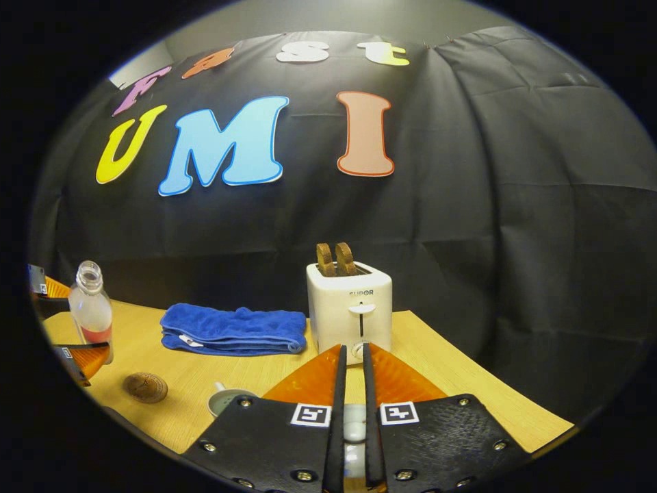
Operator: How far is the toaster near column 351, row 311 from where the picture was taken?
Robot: 29.2 cm
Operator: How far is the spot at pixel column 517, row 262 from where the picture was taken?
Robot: 34.9 cm
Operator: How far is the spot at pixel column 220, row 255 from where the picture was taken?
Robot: 48.0 cm
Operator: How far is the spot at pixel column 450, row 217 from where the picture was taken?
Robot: 50.0 cm
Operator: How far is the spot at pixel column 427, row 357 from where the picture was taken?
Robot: 29.6 cm
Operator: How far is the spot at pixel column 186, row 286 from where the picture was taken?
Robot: 47.7 cm
